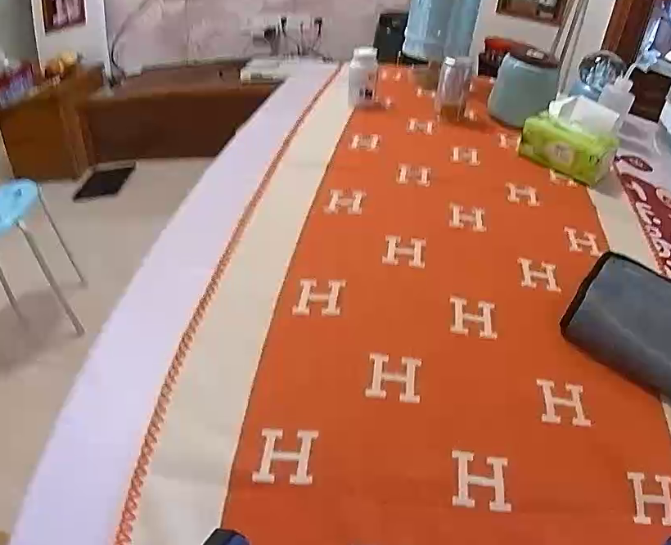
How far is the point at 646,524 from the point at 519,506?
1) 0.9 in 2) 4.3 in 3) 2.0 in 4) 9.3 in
2) 4.3 in
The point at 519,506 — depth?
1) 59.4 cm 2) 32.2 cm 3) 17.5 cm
2) 32.2 cm
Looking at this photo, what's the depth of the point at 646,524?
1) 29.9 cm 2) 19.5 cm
1) 29.9 cm
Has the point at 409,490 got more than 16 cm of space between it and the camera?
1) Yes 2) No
1) Yes
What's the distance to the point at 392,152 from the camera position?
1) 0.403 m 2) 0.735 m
2) 0.735 m
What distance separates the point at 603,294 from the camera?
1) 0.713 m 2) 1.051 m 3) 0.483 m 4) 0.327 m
3) 0.483 m
